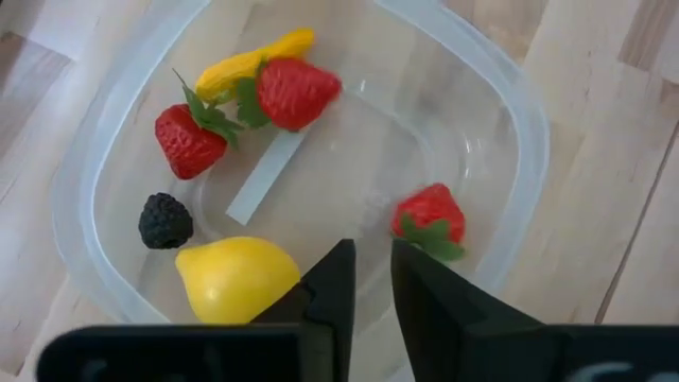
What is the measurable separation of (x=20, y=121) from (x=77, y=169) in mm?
42

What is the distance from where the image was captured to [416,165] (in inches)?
7.08

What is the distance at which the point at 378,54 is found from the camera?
17.9 cm

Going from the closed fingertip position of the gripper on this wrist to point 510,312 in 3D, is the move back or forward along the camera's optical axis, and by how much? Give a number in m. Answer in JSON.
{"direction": "back", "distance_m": 0.047}

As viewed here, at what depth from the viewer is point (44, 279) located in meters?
0.185

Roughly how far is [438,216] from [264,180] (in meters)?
0.089

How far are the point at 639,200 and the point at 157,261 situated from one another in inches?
9.99

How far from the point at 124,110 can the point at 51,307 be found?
11.4 centimetres

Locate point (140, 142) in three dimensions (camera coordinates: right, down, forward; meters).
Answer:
(-0.109, -0.028, 0.184)

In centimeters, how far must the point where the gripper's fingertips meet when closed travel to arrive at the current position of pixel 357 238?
6.7

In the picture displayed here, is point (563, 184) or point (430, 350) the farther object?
point (563, 184)

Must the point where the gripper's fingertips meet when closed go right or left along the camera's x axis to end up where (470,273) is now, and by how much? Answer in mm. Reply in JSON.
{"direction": "right", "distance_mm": 55}

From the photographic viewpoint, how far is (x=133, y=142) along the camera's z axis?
185mm

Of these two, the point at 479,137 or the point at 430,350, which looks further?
the point at 479,137

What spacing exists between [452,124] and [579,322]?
118 mm

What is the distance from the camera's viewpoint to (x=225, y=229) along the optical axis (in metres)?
0.178

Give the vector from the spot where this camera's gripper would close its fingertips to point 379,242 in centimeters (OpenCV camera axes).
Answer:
(0.9, 0.5, 6.6)

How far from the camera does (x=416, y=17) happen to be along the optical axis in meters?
0.178

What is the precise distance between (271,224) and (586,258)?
0.162 meters

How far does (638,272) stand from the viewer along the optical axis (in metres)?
0.172

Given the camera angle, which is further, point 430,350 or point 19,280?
point 19,280

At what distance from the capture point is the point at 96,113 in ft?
0.606

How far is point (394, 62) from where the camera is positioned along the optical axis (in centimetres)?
17.9

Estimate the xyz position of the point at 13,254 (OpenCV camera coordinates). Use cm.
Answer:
(-17.9, 3.2, 18.4)

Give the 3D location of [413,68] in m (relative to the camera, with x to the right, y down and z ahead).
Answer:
(0.037, -0.066, 0.179)
